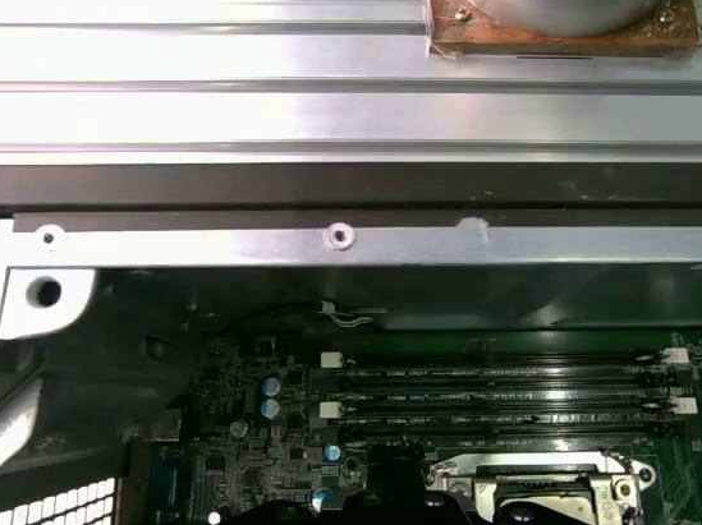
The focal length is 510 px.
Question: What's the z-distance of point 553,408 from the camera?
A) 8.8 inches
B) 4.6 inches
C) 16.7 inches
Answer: A)

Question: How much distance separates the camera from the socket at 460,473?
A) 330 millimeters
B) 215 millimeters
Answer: B)

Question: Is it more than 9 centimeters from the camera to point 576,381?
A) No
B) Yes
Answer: B)

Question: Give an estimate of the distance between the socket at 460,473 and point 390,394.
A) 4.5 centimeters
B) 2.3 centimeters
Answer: A)

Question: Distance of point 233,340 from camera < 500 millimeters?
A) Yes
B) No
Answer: A)

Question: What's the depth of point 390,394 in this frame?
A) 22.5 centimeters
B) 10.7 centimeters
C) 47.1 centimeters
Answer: A)

